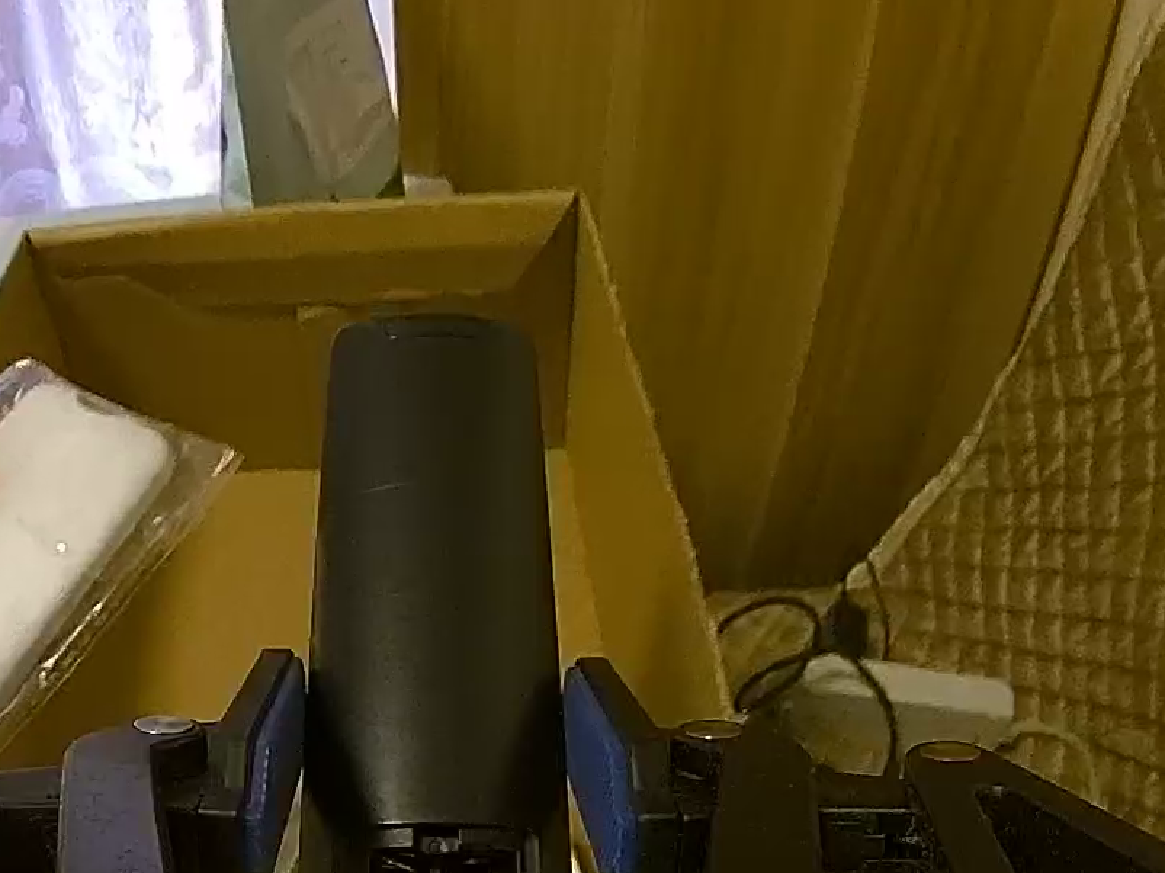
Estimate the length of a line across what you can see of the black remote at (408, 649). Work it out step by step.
True span ≈ 3.3 cm
Opposite edges: (310, 649), (557, 649)
Apparent span = 557 − 310 = 247 px
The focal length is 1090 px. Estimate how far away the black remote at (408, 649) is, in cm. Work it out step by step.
Distance from the camera = focal length × true span ÷ apparent span = 1090 × 3.3 ÷ 247 = 14.6 cm
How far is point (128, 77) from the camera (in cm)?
142.3
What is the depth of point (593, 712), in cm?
11.7
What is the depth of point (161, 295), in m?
0.40
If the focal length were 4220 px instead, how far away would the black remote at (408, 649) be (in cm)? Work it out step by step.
Distance from the camera = focal length × true span ÷ apparent span = 4220 × 3.3 ÷ 247 = 56.4 cm
